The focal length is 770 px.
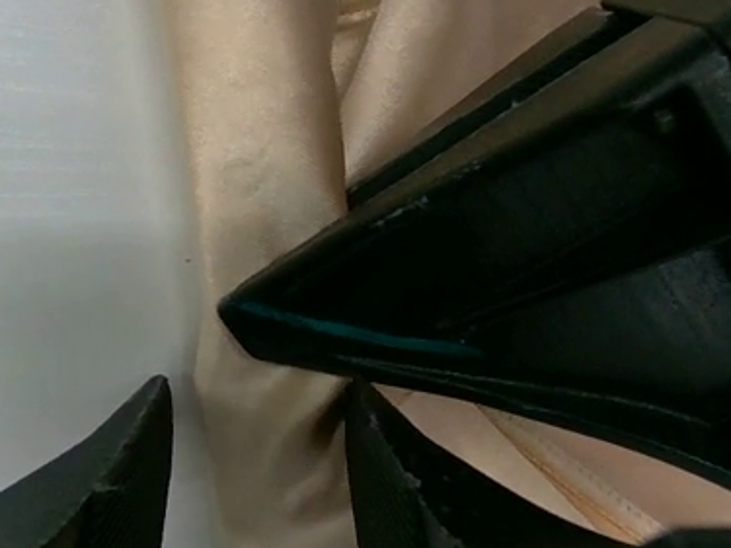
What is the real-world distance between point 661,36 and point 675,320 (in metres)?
0.04

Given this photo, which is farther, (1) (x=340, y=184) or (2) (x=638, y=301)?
(1) (x=340, y=184)

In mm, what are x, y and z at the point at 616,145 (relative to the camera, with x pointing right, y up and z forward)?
(33, 17, 106)

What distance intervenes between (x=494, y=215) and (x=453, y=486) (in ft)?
0.14

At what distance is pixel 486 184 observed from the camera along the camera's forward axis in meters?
0.11

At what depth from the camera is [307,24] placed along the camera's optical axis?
0.13 metres

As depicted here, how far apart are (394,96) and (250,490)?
0.09m

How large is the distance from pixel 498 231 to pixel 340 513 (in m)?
0.08

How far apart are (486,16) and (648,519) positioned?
15.1 centimetres

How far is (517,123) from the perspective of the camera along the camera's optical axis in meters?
0.11

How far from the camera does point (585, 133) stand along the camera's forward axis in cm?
10.6

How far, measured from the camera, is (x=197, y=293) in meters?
0.15

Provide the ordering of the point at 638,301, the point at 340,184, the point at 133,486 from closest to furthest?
1. the point at 133,486
2. the point at 638,301
3. the point at 340,184

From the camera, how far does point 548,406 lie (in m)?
0.13

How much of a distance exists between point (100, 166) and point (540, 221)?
0.08m

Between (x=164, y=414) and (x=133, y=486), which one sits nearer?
(x=133, y=486)

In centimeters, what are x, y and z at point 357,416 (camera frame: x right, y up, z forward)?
(-0.2, -2.4, 12.8)

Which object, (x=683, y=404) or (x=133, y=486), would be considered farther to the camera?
(x=683, y=404)

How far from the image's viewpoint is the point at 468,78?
0.550 ft

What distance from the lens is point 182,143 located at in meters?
0.14

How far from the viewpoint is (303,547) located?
0.538ft

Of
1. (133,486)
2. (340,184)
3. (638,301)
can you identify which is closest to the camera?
(133,486)

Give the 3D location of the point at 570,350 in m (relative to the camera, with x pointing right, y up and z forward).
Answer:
(0.031, -0.012, 0.124)
